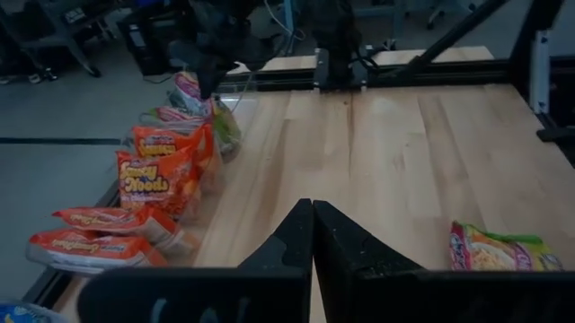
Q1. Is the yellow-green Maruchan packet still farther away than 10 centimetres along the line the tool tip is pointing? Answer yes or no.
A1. Yes

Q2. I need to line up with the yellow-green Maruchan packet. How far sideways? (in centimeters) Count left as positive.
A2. -22.0

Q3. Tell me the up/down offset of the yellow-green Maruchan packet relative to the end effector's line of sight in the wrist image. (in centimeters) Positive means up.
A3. -15.8

